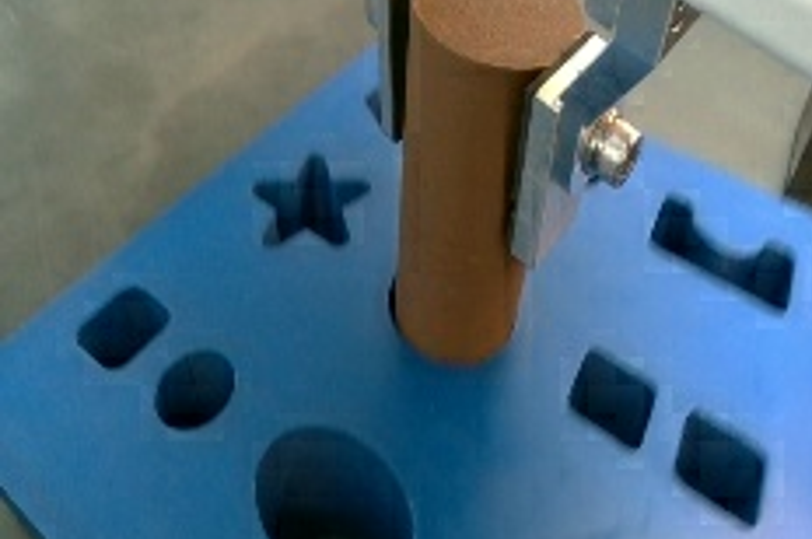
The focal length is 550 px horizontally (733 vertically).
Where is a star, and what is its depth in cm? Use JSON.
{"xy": [316, 204], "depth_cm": 23.3}
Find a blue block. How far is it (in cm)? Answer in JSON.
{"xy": [638, 509], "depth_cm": 14.6}
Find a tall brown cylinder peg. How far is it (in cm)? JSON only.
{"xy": [484, 26], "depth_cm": 11.9}
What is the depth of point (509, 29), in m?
0.12
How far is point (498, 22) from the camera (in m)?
0.12
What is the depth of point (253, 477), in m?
0.14
